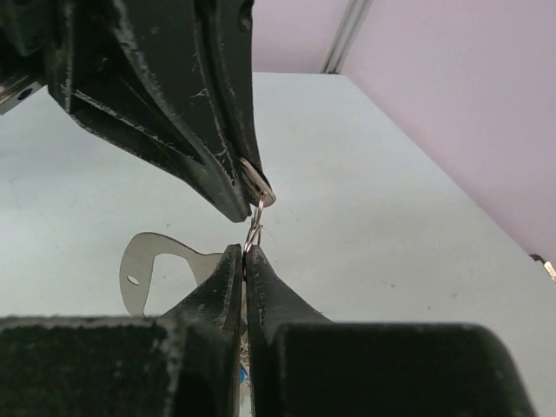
(1) Is the spot at <260, 186> more distant from the camera than 30 cm? Reply YES or NO.
Solution: NO
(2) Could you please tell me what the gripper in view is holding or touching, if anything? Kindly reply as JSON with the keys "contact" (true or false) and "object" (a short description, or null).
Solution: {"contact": true, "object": "thin metal wire loop or ring"}
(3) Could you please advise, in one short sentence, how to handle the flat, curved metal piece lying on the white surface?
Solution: Grip it gently by its thin edges, as it lies flat and could slide.
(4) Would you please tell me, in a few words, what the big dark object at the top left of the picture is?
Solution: Black tool with tapered jaws
